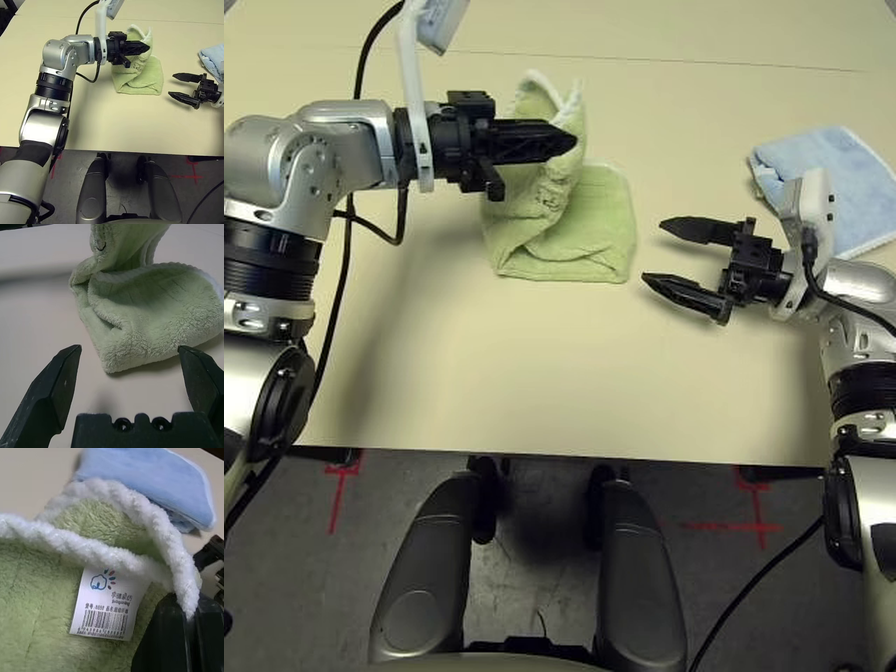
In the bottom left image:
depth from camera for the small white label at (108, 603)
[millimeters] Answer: 142 mm
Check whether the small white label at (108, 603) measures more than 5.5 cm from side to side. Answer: No
